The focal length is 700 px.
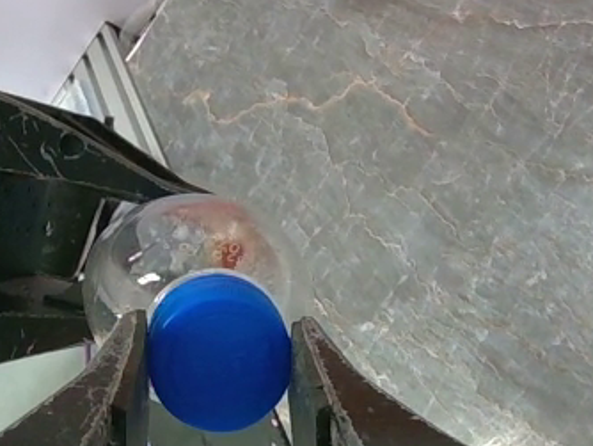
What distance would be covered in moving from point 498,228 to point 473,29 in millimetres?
125

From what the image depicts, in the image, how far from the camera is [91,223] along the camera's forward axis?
26.9 centimetres

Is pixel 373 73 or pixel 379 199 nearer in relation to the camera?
pixel 379 199

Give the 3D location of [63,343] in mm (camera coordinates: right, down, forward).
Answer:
(-80, 41, 230)

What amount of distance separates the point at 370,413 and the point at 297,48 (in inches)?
18.07

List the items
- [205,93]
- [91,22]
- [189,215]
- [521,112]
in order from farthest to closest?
[91,22], [205,93], [521,112], [189,215]

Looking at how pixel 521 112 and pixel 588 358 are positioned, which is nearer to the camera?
pixel 588 358

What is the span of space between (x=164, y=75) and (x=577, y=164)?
403mm

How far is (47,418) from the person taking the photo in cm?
8.7

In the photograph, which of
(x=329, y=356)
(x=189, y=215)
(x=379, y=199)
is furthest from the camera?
(x=379, y=199)

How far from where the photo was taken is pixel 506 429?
343 millimetres

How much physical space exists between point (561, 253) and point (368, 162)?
0.459ft

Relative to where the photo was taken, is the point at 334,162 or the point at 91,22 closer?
the point at 334,162

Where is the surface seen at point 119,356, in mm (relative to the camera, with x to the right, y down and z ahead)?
(-30, 23, 115)

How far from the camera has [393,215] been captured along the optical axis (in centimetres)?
42.4

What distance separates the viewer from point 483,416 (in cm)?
35.2

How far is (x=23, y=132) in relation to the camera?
0.647 feet

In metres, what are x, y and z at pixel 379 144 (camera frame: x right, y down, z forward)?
(0.051, -0.049, 0.447)

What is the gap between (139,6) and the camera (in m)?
0.741

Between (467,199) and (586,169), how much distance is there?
6.3cm

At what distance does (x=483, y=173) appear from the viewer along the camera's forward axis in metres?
0.391

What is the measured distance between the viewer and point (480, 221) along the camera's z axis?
0.384 meters

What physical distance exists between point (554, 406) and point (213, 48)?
15.95 inches
